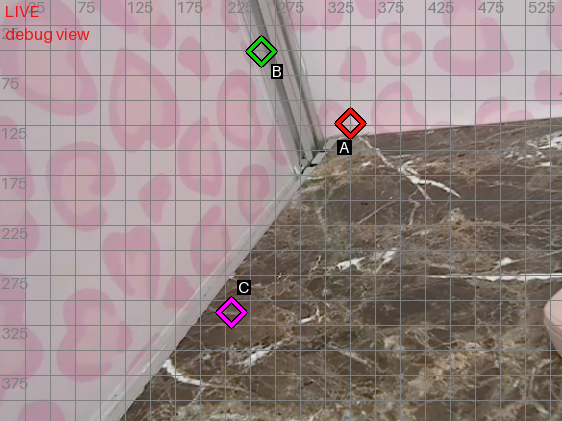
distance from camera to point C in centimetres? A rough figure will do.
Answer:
~36 cm
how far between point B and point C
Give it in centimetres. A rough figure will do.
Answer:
~29 cm
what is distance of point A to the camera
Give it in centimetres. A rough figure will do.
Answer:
~58 cm
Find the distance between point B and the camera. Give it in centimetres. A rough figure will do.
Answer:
~55 cm
